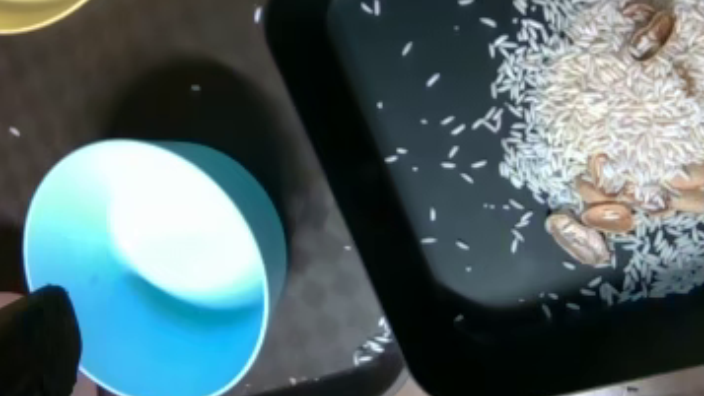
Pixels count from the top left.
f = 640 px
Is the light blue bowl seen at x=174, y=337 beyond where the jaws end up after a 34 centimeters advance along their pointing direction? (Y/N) N
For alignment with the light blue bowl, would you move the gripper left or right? left
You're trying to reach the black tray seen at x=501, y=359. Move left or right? right
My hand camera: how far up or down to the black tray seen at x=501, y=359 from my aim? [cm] down by 13.9
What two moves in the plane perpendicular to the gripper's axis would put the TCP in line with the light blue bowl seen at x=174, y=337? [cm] left by 10.3, then down by 15.7
